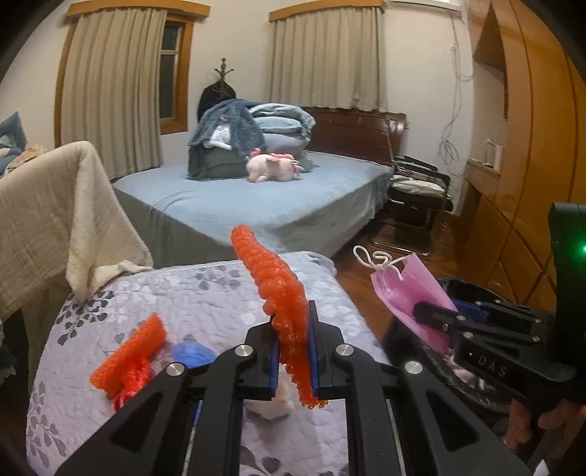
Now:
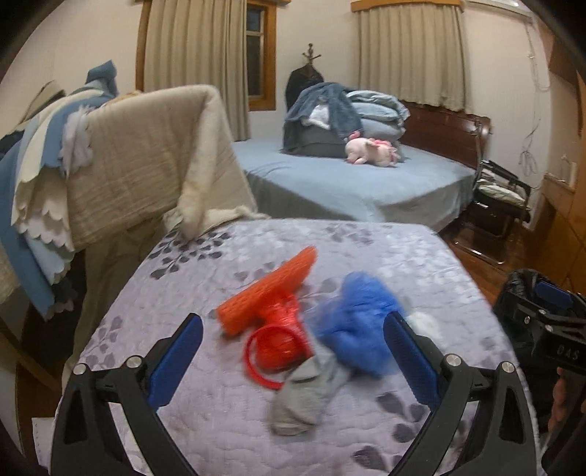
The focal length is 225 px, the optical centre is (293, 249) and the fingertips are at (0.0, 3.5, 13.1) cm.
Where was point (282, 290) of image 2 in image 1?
[136, 357]
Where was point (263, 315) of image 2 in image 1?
[122, 381]
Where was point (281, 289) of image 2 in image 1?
[135, 357]
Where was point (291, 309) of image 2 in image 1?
[141, 375]
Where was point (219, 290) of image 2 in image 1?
[104, 353]
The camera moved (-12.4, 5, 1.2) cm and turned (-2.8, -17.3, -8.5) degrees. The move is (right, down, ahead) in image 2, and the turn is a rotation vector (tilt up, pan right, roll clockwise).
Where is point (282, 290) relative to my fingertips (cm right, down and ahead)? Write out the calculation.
In image 1: (136, 357)
Lens distortion: too large to triangulate
Depth ≈ 23.3 cm
Right of the camera = (x - centre x) * depth / focal length = (282 - 293) * 23.3 / 225 = -1.1 cm
Down from the camera = (y - centre y) * depth / focal length = (290 - 249) * 23.3 / 225 = 4.2 cm
From the fingertips = (right, down, depth) - fingertips = (-1.1, 4.2, 23.3) - (0.0, 3.5, 13.1) = (-1.1, 0.7, 10.2) cm
If I closed now, would that point be between the fingertips? no
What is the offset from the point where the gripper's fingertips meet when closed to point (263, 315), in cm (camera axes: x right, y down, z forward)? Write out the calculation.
In image 1: (122, 381)
Lens distortion: too large to triangulate
Depth ≈ 21.2 cm
Right of the camera ≈ -2.9 cm
Down from the camera ≈ 6.4 cm
From the fingertips = (right, down, depth) - fingertips = (-2.9, 6.4, 21.2) - (0.0, 3.5, 13.1) = (-2.9, 2.9, 8.1) cm
If I closed now, would that point be between the fingertips? no
